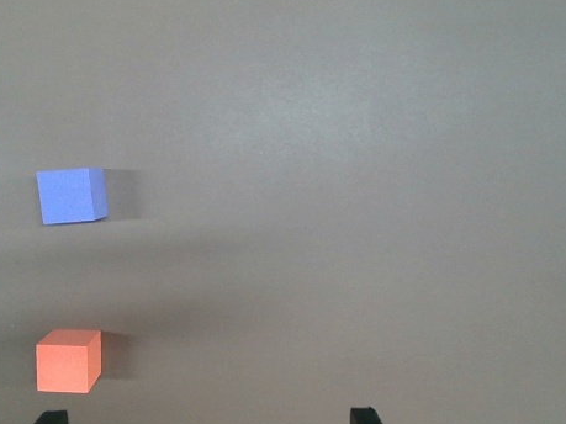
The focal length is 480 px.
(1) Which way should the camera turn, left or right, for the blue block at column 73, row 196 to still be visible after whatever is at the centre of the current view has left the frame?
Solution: left
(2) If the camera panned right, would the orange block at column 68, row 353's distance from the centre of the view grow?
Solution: yes
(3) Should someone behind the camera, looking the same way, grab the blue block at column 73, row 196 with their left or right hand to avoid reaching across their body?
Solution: left
